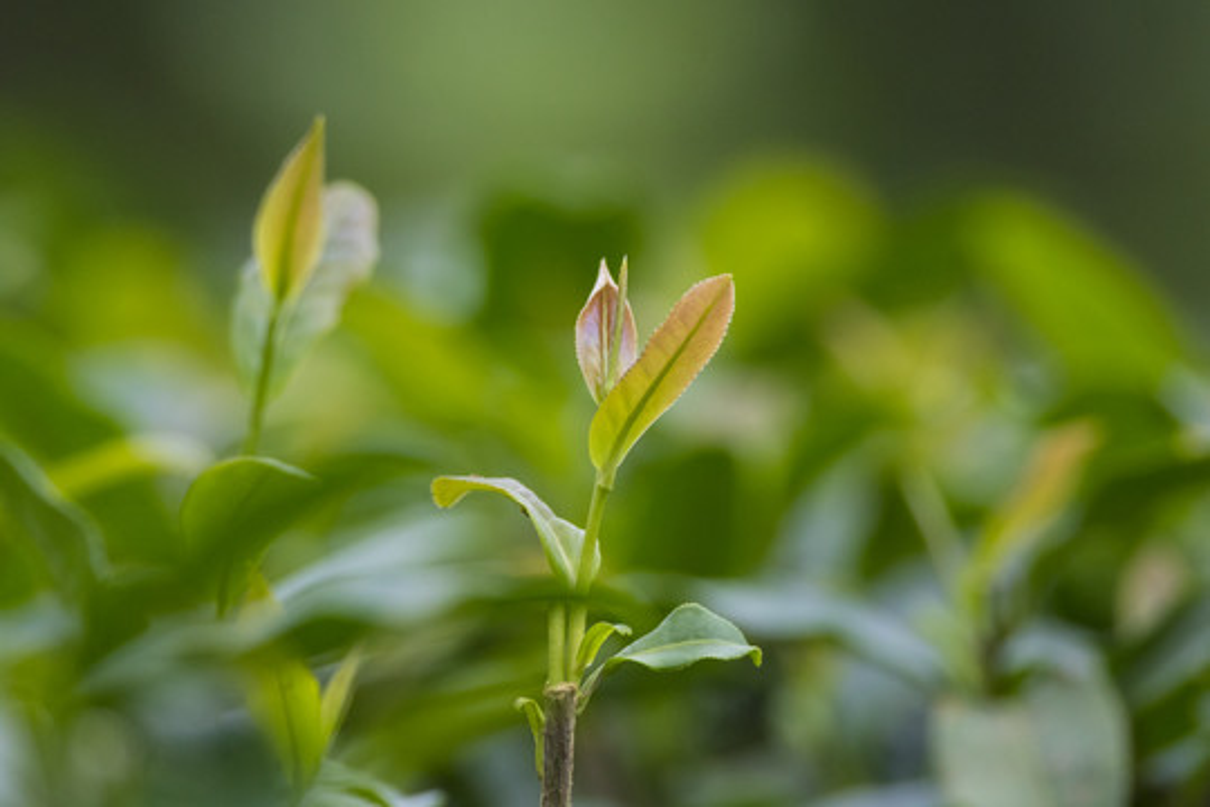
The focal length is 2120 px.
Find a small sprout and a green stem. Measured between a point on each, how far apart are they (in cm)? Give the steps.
Small sprout: at (662, 370), depth ≈ 28.8 cm
Green stem: at (585, 572), depth ≈ 28.6 cm
Difference across the image ≈ 2.9 cm
Depth difference = 28.8 - 28.6 = 0.2 cm
Straight-line distance = sqrt(difference across the image^2 + depth difference^2) = sqrt(2.9^2 + 0.2^2) = 2.9 cm
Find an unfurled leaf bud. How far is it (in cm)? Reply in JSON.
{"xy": [292, 220], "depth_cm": 32.0}
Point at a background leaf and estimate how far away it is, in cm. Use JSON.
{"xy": [314, 294], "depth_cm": 32.5}
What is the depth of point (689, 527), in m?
0.404
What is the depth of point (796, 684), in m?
0.435
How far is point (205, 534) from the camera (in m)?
0.312
